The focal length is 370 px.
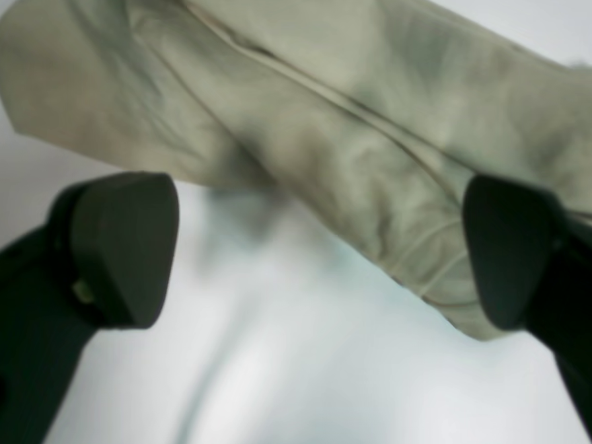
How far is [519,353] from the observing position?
0.196m

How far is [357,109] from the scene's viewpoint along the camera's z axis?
0.676 feet

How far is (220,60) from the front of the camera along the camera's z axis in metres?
0.212

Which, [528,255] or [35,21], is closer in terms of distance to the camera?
[528,255]

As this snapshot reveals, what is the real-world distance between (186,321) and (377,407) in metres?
0.110

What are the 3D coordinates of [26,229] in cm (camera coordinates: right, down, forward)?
(-14.2, 0.4, 20.3)

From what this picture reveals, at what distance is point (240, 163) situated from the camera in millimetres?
208

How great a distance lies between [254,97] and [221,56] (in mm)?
33

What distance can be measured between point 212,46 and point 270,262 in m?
0.128

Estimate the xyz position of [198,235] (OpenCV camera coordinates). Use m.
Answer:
(-0.053, 0.007, 0.204)

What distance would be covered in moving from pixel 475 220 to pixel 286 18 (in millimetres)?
176

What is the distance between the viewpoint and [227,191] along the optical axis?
207 mm

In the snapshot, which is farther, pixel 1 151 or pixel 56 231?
pixel 1 151

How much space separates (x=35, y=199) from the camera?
205mm

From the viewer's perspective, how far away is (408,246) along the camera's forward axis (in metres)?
0.194

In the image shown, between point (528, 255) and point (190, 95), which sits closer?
point (528, 255)

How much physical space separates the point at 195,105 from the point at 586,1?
25.9 cm

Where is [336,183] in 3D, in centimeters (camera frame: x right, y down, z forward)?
(2.2, -2.1, 19.6)

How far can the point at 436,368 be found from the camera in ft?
0.640

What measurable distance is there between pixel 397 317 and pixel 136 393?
14.1 centimetres

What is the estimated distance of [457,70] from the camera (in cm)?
20.7
